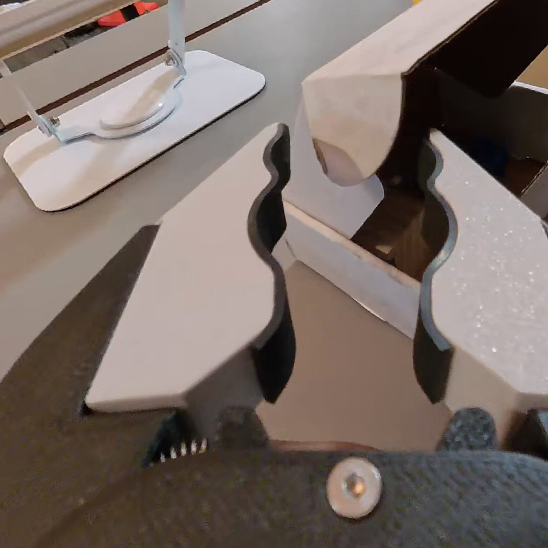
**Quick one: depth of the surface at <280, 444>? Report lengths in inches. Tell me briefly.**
The depth at the surface at <280, 444> is 8.8 in.

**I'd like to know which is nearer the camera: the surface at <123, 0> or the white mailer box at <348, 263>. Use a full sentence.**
In the comparison between the surface at <123, 0> and the white mailer box at <348, 263>, the closer to the camera is the white mailer box at <348, 263>.

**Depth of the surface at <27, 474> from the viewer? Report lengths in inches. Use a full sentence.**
From where the picture was taken, the surface at <27, 474> is about 2.7 in away.

